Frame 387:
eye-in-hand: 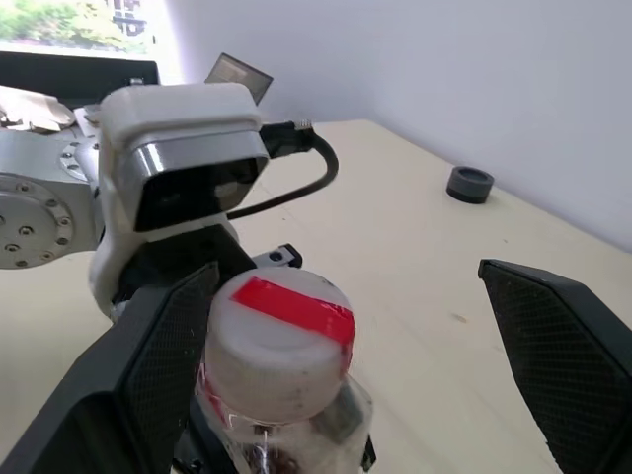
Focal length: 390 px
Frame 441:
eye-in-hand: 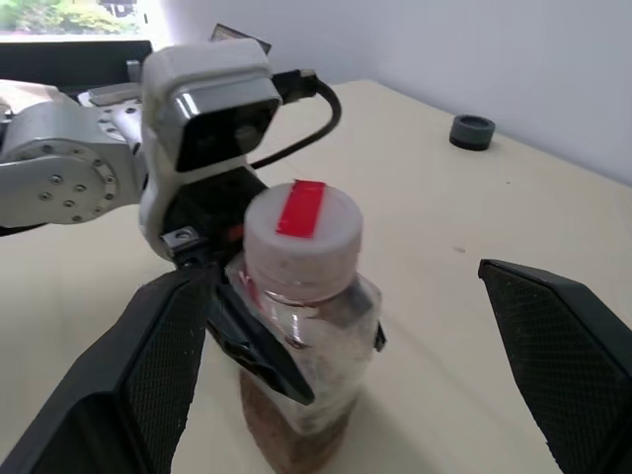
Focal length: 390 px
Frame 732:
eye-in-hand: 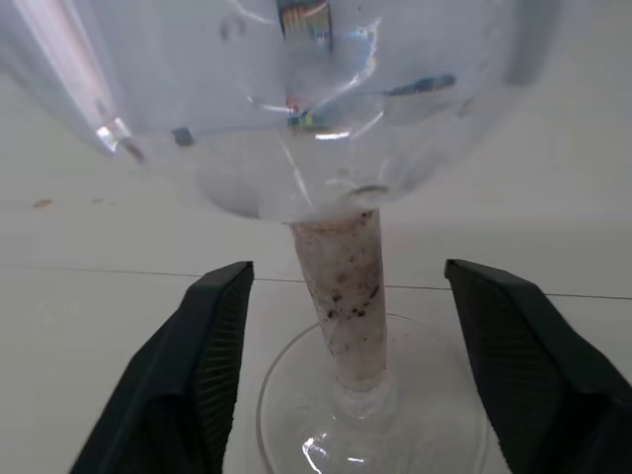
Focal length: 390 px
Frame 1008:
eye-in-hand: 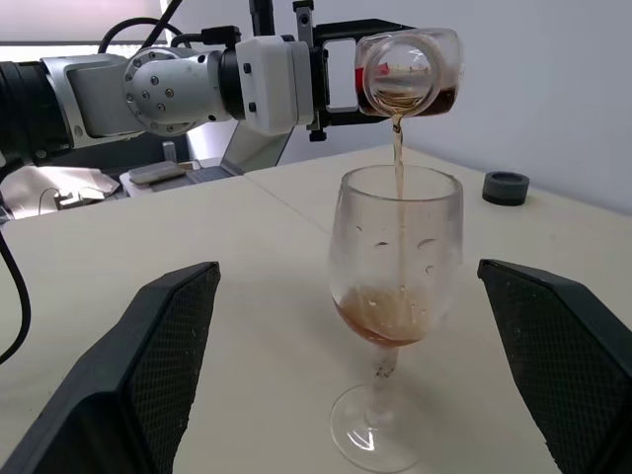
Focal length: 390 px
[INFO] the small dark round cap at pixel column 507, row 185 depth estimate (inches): 23
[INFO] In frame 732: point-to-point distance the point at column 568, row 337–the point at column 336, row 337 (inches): 2
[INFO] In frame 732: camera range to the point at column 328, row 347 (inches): 5
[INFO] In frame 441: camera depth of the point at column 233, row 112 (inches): 6
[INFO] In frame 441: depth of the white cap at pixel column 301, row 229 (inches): 5
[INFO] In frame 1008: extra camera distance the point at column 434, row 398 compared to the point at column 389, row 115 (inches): 3
